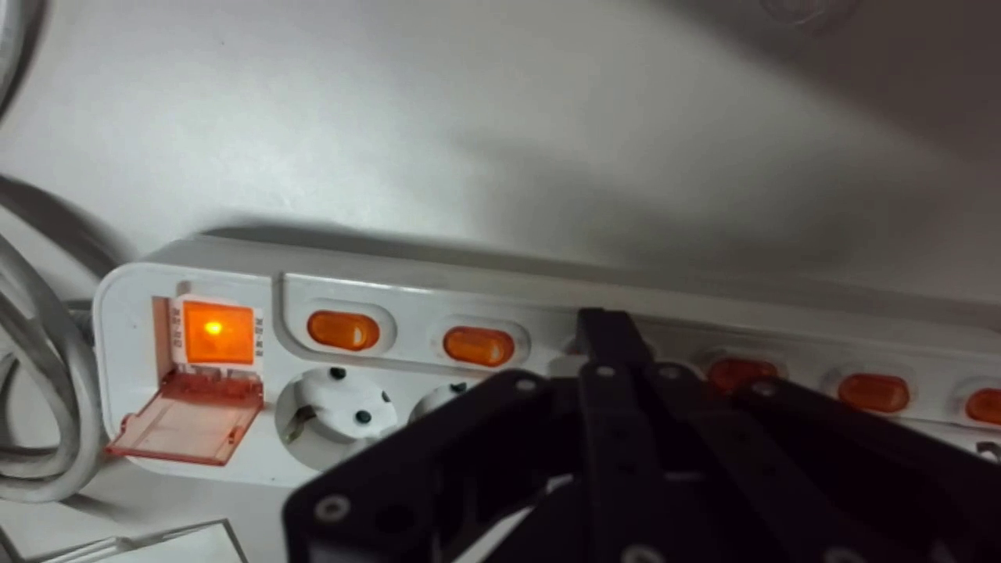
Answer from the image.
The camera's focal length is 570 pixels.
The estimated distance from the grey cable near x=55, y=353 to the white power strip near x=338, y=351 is ten centimetres.
